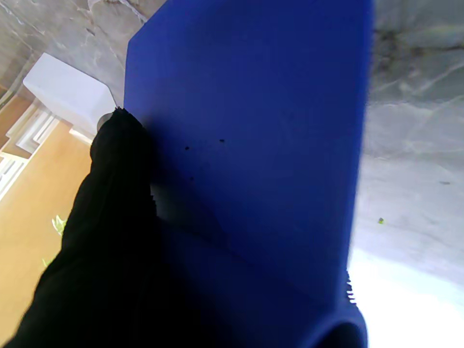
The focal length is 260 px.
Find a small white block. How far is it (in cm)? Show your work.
Pixel: (67, 99)
Edge pixels: (33, 67), (101, 116)
Span in pixels = √((101 − 33)² + (116 − 67)²) = 84 px
Actual span ≈ 6.1 cm
Depth = focal length × actual span ÷ span in pixels = 260 × 6.1 ÷ 84 = 18.9 cm
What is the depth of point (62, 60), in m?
0.198
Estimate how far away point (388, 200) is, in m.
0.149
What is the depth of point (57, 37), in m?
0.166
